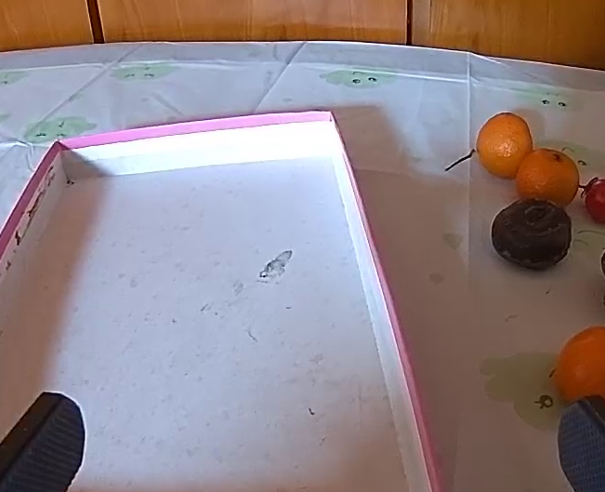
measured depth of pixel (12, 29) (millimetres) ... 647
pixel (413, 91) depth value (millimetres) ... 451
d_depth(pixel (468, 72), pixel (130, 320)) (millimetres) ... 223
measured depth of pixel (338, 66) (millimetres) ... 492
pixel (122, 348) distance from lens (millimetres) ... 245
pixel (12, 29)–pixel (47, 387) distance (millimetres) ... 609
